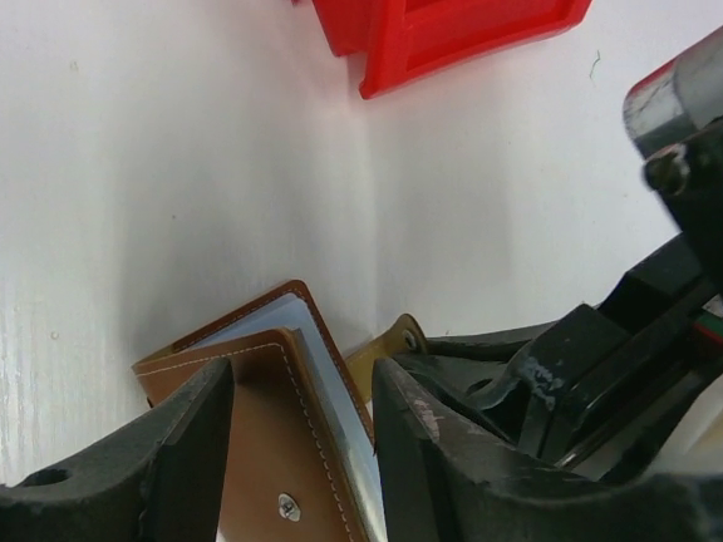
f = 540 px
Question: camera to the red bin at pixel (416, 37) distance pls
Answer: About 19.6 cm

Question: What's the range from the camera to the wallet at pixel (301, 520)?
Answer: About 15.1 cm

Question: How much do the fingers need to go left or right to get in line with the red bin?
Answer: 4.2 cm to the right

